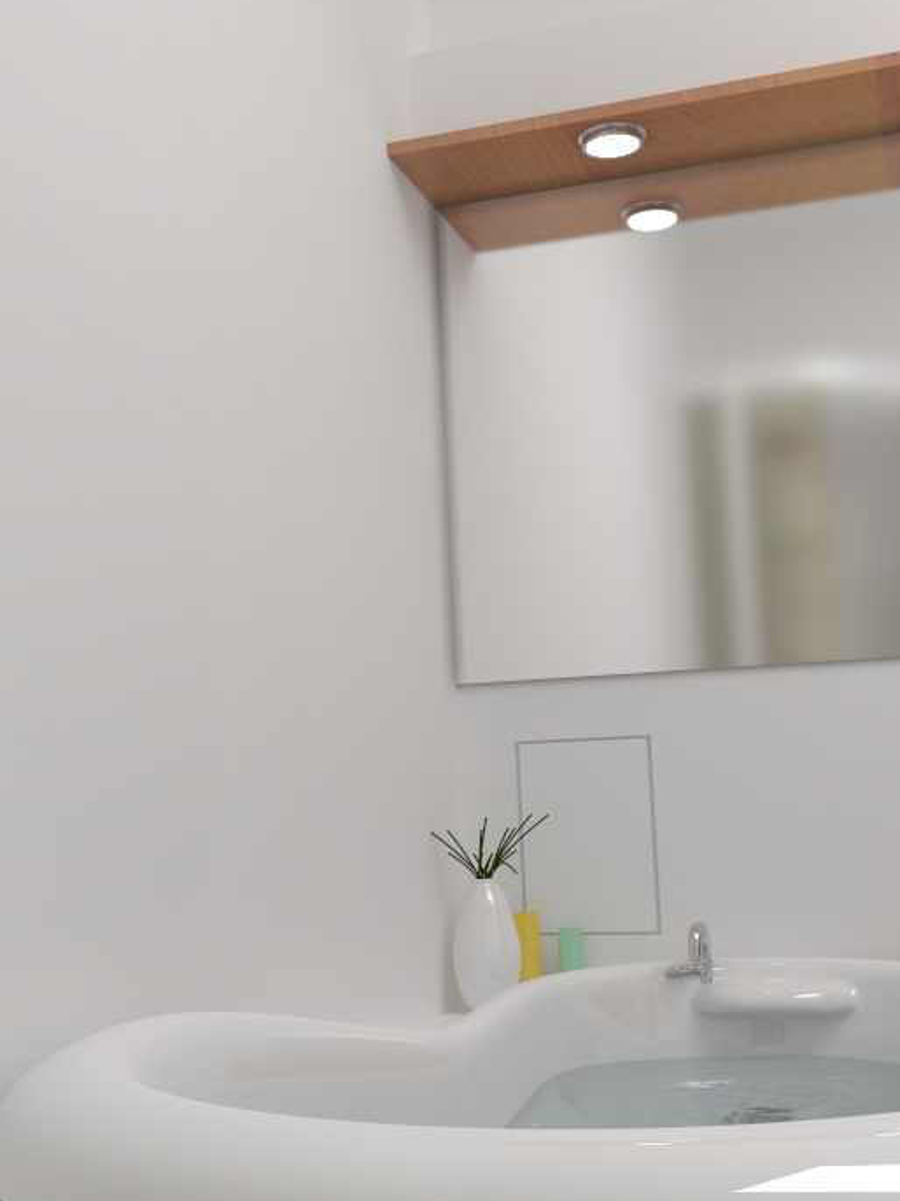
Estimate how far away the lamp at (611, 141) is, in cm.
259.1
